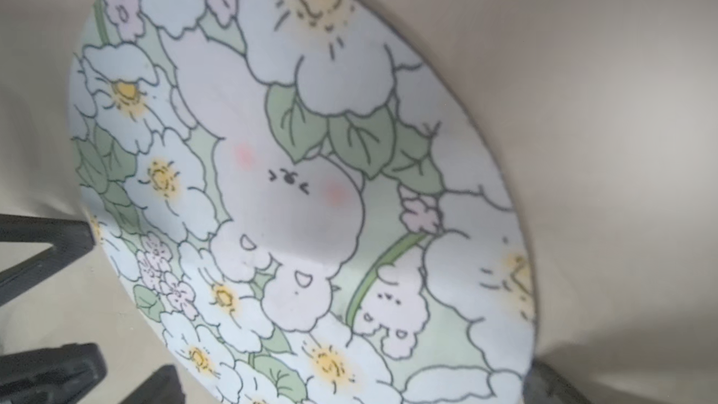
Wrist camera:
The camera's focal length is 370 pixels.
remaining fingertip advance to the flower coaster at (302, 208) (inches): 0.9
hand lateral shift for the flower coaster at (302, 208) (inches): 0.6 to the left
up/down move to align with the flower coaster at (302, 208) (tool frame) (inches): 1.5 up
